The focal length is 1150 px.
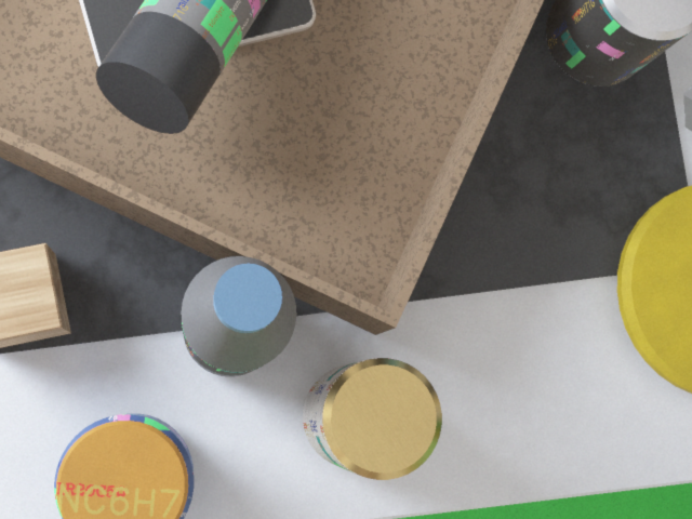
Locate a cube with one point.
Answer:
(13,296)

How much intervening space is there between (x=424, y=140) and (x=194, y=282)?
234 mm

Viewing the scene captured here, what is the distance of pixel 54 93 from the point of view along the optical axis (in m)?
0.74

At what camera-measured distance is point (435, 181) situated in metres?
0.76

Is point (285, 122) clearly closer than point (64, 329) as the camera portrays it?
No

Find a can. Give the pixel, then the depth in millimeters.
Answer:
(373,417), 623 millimeters

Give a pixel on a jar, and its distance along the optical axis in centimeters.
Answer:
[124,471], 61.5 centimeters

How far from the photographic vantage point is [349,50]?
768mm

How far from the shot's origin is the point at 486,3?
2.574ft

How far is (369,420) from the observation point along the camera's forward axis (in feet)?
2.04

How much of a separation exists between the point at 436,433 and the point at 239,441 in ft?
0.52

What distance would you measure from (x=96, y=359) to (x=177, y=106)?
177mm

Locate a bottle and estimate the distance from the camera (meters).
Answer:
[238,316], 0.508 meters

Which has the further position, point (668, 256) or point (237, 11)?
point (668, 256)

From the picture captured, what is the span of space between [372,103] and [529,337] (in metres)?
0.19

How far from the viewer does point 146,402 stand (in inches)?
28.63

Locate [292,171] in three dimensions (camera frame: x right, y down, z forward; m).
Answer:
(-0.035, -0.058, 0.752)

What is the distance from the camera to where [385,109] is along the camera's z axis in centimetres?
76.6

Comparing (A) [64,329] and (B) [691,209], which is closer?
(A) [64,329]

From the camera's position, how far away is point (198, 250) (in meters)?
0.74

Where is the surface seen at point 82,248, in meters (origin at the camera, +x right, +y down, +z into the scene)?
(-0.167, -0.007, 0.731)
